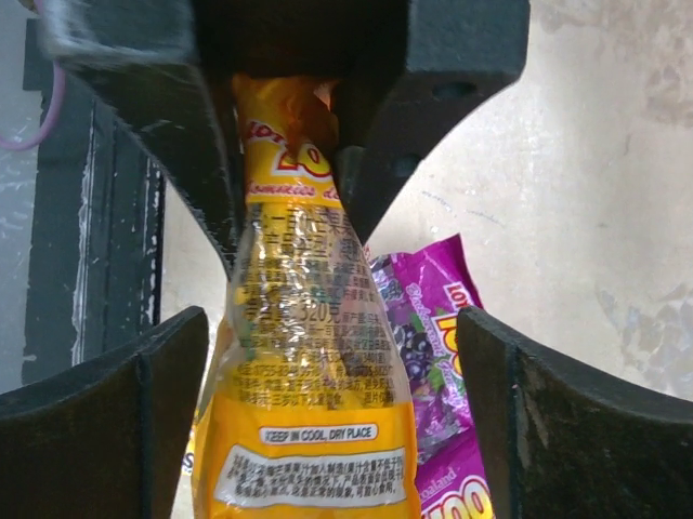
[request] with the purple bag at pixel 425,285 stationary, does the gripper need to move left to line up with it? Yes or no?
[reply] no
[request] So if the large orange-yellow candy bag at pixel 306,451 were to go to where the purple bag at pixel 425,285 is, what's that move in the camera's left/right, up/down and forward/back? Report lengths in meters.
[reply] 0.069 metres right, 0.031 metres up, 0.220 metres forward
